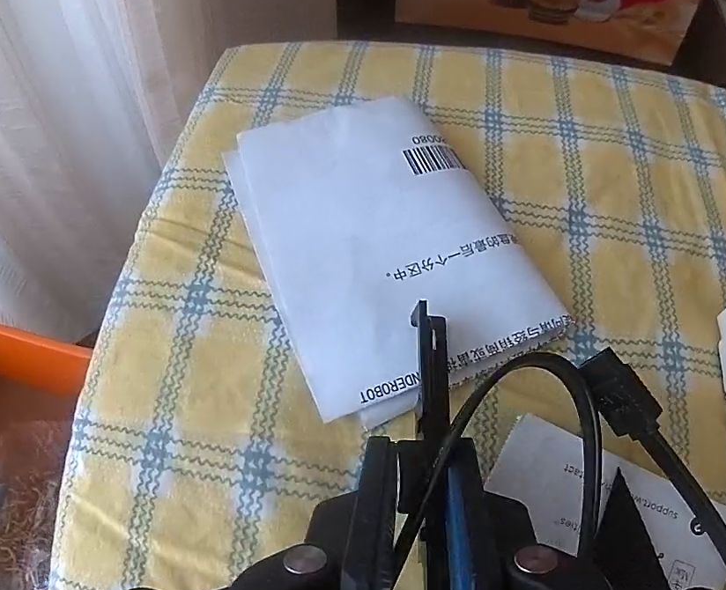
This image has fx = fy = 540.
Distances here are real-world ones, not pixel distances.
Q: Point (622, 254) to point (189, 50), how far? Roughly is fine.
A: Approx. 9 inches.
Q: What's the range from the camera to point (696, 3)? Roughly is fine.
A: Approx. 18 inches.
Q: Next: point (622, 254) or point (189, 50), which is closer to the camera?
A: Point (622, 254).
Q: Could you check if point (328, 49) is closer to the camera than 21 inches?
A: Yep.
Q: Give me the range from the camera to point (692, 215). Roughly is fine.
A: Approx. 7 inches.
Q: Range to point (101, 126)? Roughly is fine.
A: Approx. 11 inches.
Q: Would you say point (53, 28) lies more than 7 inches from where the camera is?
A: Yep.
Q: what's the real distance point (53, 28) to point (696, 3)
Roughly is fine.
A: Approx. 23 inches.
